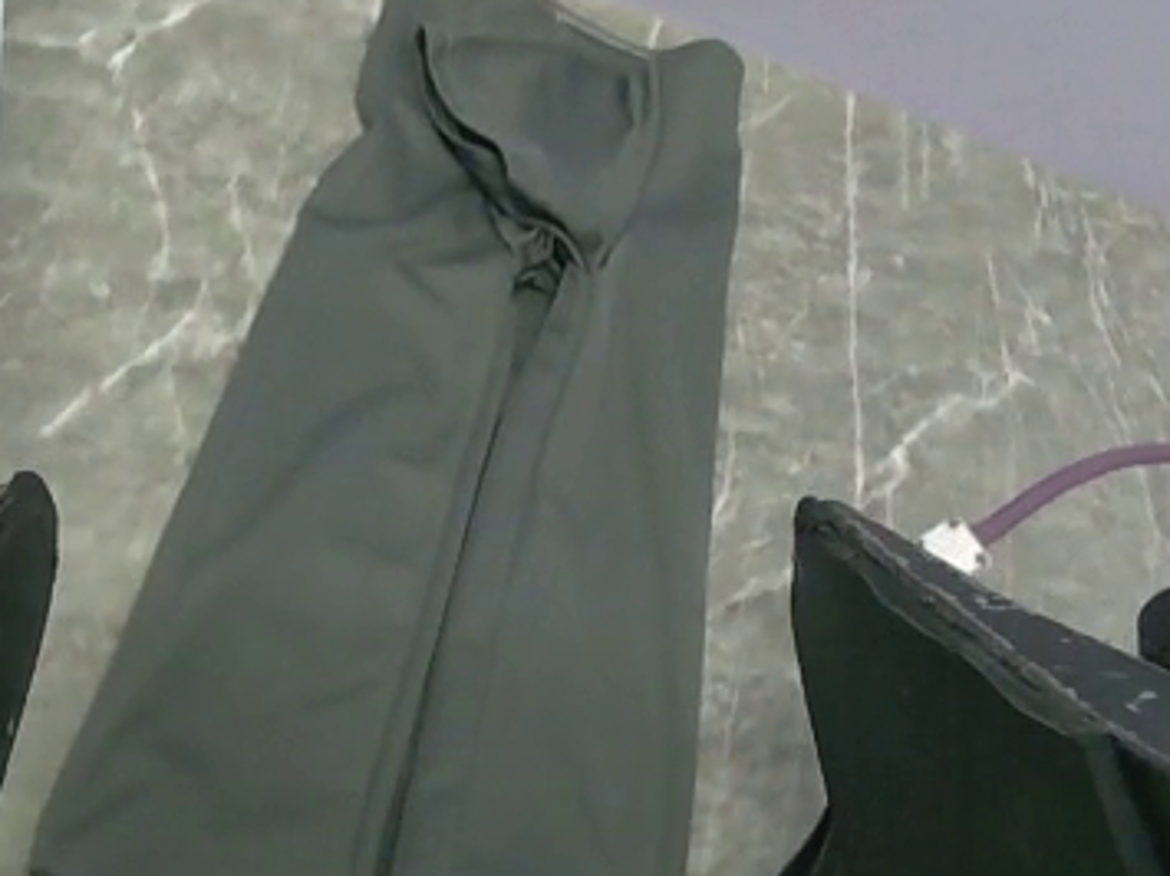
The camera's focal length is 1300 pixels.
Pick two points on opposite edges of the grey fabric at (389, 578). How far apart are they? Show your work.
Real size ≈ 22.4 cm
Opposite edges: (179, 501), (698, 693)
Size in pixels = sqrt((698 - 179)^2 + (693 - 501)^2) = 553 px
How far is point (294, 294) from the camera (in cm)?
52.9
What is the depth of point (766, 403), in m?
0.64
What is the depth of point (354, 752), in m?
0.45
